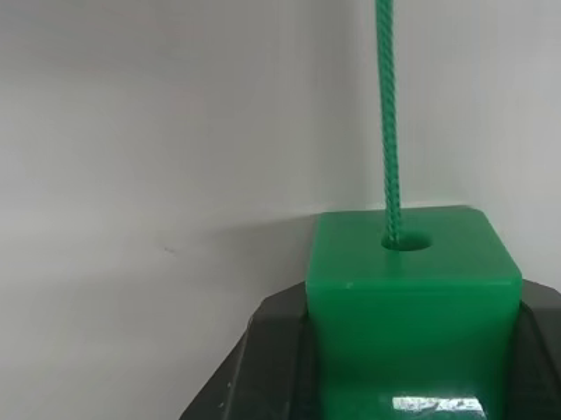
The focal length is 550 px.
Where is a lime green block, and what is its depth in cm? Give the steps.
Pixel: (415, 323)
Edge pixels: (315, 330), (512, 326)
Size in pixels = sqrt((512 - 315)**2 + (330 - 326)**2) = 197 px
True size ~ 2.8 cm
Distance = focal length * true size / size in pixels = 550 * 2.8 / 197 = 7.8 cm
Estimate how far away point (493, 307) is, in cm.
7.5
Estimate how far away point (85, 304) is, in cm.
10.1
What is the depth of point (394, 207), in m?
0.086
